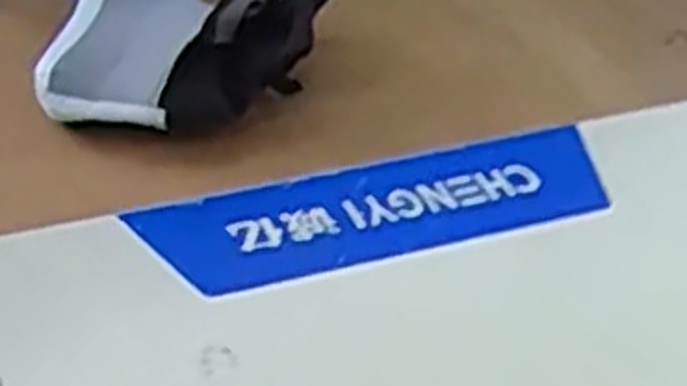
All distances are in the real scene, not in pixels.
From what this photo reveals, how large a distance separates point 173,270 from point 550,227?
0.20m

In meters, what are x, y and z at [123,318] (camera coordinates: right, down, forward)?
(-0.100, 0.057, 0.529)

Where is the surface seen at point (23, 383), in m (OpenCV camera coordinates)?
(-0.142, 0.084, 0.511)

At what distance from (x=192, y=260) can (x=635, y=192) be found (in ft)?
0.79

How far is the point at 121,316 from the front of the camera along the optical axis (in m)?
0.53

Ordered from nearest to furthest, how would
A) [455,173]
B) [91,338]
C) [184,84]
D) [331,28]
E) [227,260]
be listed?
[91,338], [227,260], [455,173], [184,84], [331,28]

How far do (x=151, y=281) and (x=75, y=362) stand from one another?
5.7 cm

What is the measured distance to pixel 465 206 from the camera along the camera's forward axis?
0.63 m

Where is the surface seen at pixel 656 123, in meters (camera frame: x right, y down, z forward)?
(0.177, -0.040, 0.680)

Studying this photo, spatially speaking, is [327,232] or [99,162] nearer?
[327,232]

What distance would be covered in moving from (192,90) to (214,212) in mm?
307

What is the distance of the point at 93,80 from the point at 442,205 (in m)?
0.36

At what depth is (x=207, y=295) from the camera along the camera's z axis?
0.56 m

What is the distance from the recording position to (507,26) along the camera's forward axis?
110.2cm

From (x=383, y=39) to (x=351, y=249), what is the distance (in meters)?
0.45

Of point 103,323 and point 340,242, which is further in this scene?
point 340,242

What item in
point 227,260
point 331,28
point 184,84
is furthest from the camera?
point 331,28

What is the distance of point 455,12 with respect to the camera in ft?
3.60

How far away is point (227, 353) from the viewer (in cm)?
53.8

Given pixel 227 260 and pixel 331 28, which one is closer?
pixel 227 260

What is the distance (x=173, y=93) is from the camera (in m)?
0.88

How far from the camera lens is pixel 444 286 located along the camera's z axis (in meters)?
0.59

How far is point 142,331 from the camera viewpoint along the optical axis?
0.53 metres
